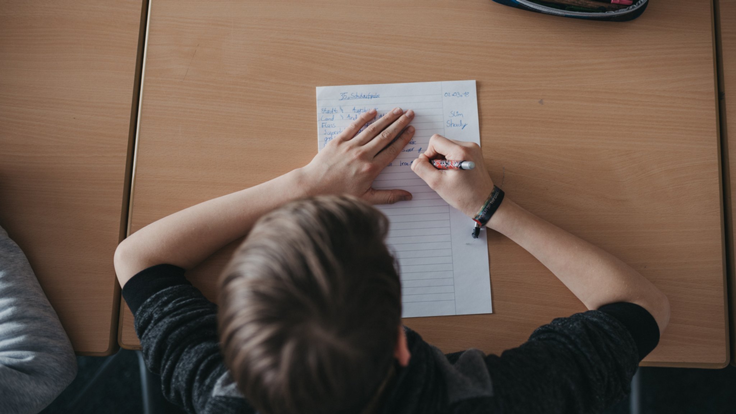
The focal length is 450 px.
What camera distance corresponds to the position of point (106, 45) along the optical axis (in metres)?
0.84

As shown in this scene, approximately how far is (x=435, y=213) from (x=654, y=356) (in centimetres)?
44

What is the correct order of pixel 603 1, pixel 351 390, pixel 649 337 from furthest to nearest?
pixel 603 1 > pixel 649 337 > pixel 351 390

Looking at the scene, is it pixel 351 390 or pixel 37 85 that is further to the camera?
pixel 37 85

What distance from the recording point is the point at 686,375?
1269 mm

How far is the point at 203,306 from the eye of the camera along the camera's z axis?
0.69m

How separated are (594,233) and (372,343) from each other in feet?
1.81

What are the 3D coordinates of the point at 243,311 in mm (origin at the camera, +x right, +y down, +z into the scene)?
(-110, 92, 402)

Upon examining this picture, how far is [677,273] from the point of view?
776 millimetres

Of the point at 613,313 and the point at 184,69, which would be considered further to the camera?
the point at 184,69

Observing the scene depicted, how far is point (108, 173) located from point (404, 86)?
0.55 meters

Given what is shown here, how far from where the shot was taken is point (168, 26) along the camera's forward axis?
0.84m

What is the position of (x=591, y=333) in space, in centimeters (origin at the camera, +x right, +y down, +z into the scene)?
(32, 18, 66)

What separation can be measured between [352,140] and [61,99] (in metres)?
0.54

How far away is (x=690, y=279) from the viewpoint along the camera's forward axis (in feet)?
2.54

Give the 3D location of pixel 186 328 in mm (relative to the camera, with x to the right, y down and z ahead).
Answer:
(-258, 173, 645)

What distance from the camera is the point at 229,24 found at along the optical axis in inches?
33.2

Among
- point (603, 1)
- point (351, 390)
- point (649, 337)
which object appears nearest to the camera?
point (351, 390)

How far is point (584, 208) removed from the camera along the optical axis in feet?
2.62

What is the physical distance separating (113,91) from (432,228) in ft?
2.08

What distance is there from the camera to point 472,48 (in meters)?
0.84

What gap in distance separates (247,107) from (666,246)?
773mm

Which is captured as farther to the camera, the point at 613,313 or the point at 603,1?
the point at 603,1
